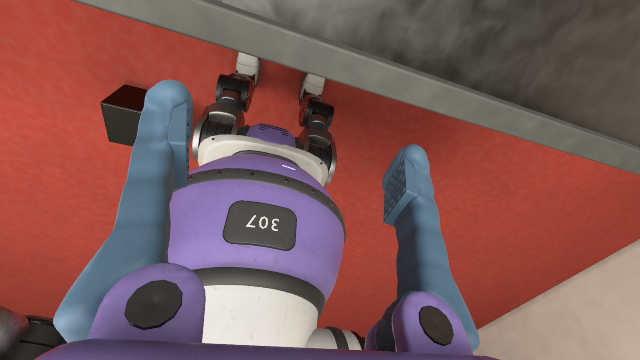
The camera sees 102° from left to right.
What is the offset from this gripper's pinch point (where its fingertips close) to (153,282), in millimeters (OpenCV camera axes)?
(-23, 41, -81)

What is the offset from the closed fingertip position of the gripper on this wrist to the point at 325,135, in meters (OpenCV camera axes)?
(0.030, -0.139, 0.805)

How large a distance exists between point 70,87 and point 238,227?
1549mm

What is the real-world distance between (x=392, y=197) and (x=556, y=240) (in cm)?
327.9

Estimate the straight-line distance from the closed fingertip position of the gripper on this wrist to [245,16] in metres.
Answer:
0.31

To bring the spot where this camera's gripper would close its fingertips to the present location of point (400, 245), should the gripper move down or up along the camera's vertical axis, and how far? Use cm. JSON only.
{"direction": "down", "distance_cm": 4.8}

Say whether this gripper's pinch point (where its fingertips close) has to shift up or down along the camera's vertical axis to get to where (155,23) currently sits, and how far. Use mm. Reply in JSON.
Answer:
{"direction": "up", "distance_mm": 190}

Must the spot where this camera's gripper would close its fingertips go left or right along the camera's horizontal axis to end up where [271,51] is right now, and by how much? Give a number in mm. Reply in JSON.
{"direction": "left", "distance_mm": 61}

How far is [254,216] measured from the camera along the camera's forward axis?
431 millimetres

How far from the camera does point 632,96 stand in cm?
50.0

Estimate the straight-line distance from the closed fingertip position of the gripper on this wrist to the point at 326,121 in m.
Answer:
0.92

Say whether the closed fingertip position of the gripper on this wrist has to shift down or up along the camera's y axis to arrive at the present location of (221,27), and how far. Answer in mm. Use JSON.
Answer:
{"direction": "up", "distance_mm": 188}

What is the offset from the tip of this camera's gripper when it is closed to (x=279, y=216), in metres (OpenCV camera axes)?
(-0.060, 0.083, 0.314)

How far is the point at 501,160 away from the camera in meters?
1.79

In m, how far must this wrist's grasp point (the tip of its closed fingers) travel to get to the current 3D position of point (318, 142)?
0.82

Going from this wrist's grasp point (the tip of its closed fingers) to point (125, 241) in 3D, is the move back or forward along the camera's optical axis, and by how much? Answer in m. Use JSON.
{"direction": "back", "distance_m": 0.074}

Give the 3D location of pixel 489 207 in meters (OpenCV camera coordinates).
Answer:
(1.369, 0.222, 2.109)

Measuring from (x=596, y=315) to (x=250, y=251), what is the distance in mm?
4011

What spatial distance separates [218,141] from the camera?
73.0cm

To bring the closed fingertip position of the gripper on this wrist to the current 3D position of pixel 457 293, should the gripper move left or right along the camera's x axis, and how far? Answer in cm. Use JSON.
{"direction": "right", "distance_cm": 5.1}
